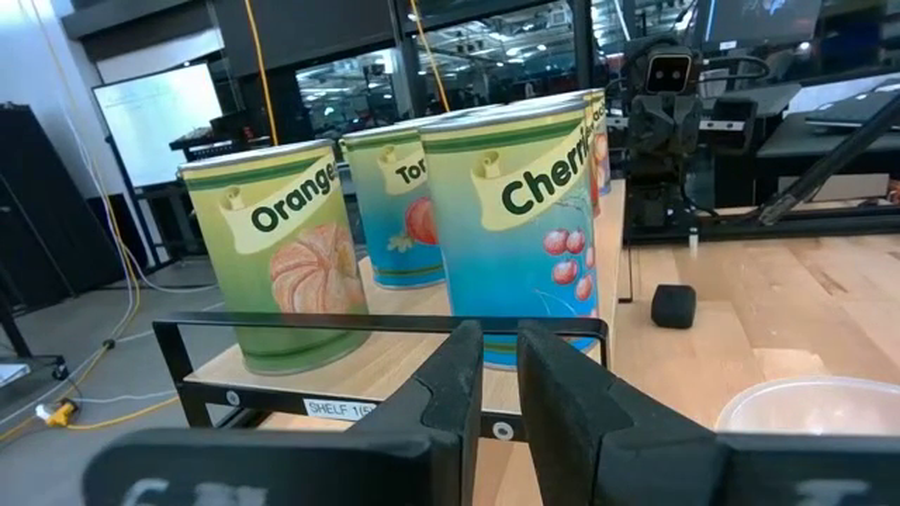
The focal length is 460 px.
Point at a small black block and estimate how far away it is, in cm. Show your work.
Pixel: (672, 309)
Endpoints: (651, 307), (695, 307)
Size in the image = 695 - 651 = 44 px
Actual size: about 4.3 cm
Depth = focal length * actual size / size in the image = 460 * 4.3 / 44 = 45.0 cm
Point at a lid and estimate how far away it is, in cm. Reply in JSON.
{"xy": [242, 156], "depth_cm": 18.5}
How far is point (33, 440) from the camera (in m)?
1.96
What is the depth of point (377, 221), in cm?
28.4
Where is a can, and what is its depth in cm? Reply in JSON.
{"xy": [508, 159], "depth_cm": 15.7}
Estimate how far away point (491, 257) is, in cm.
17.2
